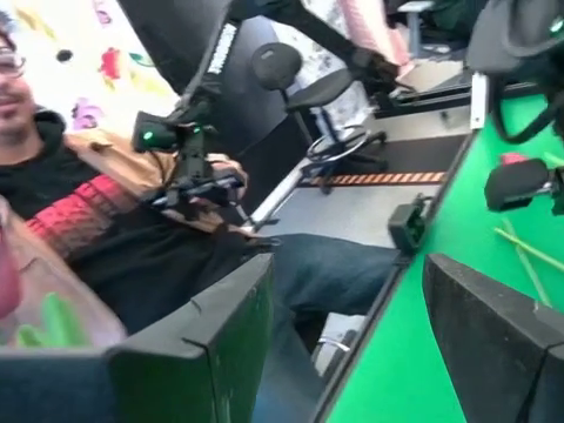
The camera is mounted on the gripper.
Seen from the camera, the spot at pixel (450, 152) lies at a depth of 2.18 metres.
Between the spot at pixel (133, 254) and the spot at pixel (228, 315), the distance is 0.75 metres.
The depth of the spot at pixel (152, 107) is 1.99 metres.
